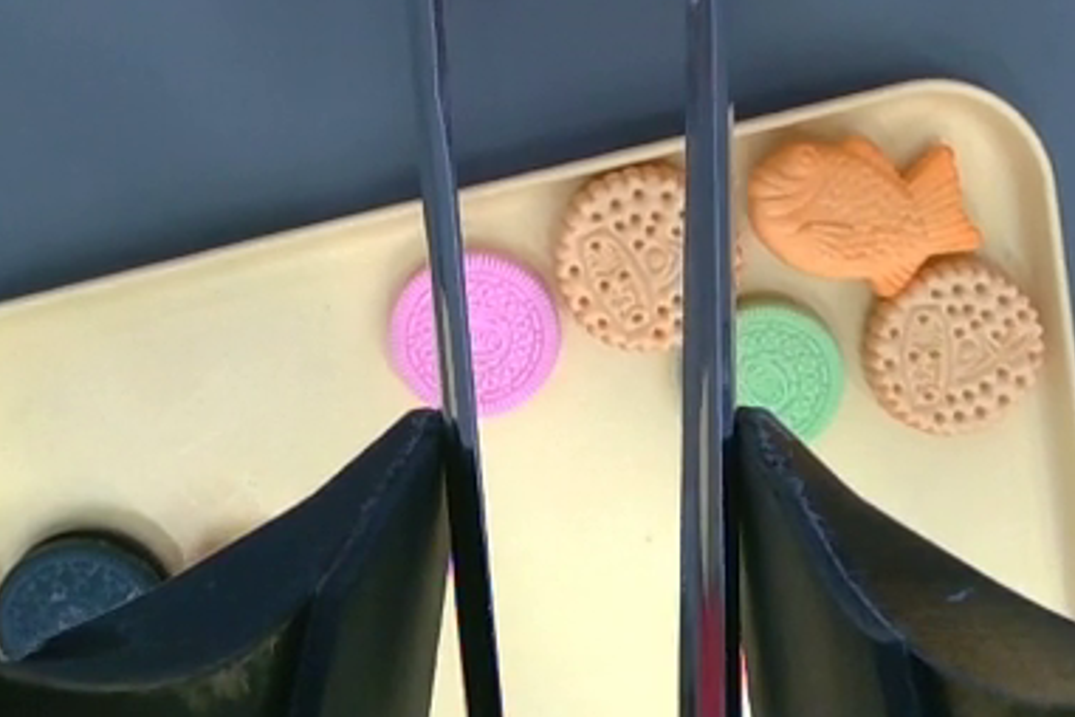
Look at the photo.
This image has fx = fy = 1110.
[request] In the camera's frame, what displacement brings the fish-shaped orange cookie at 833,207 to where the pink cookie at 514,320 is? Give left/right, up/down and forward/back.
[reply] left by 81mm, down by 29mm and forward by 13mm
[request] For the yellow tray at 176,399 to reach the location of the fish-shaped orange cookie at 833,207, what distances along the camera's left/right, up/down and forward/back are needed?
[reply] right by 173mm, up by 50mm and back by 17mm
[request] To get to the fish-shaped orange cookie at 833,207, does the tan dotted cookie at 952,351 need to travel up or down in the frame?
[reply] up
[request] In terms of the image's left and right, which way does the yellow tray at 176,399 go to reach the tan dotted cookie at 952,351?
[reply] right
